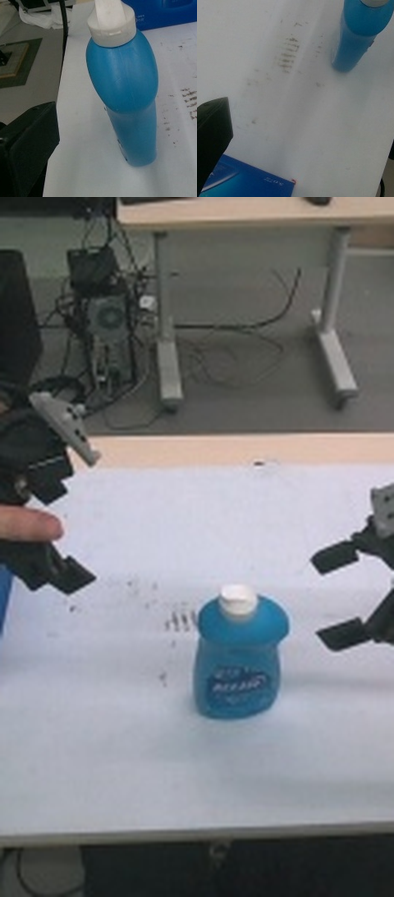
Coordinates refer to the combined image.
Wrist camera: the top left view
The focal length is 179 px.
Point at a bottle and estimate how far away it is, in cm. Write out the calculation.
Pixel: (126, 89)
Edge pixels: (96, 90), (157, 70)
Apparent size = sqrt((157 - 96)^2 + (90 - 70)^2) = 64 px
True size: about 4.7 cm
Distance from the camera = focal length * true size / apparent size = 179 * 4.7 / 64 = 13.1 cm
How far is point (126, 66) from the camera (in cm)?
11.9
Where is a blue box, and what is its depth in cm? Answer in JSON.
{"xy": [179, 12], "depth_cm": 39.6}
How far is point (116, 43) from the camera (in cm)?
11.6
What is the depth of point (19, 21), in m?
2.082
